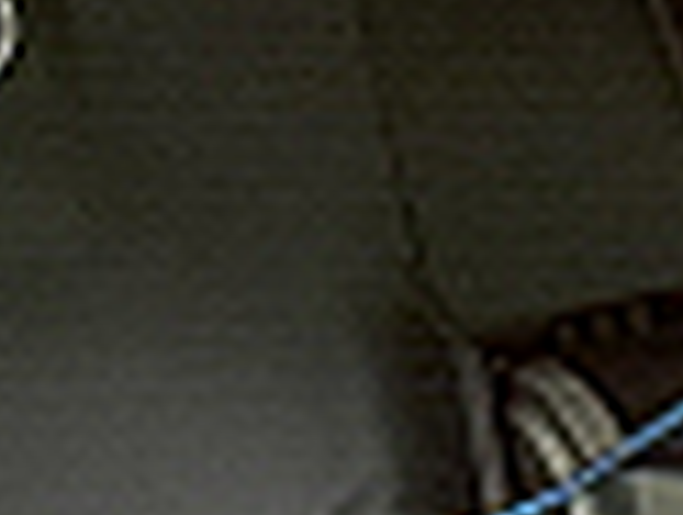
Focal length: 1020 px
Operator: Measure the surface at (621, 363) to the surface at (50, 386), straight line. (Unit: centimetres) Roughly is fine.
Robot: About 22 centimetres, straight-line.
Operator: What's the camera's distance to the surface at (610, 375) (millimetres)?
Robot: It's roughly 374 millimetres from the lens.
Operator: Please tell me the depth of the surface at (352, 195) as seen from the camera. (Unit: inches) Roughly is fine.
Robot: Looks like 17 inches.
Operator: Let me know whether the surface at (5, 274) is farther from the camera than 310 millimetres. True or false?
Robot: True.
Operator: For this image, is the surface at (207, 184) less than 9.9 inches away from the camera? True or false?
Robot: False.
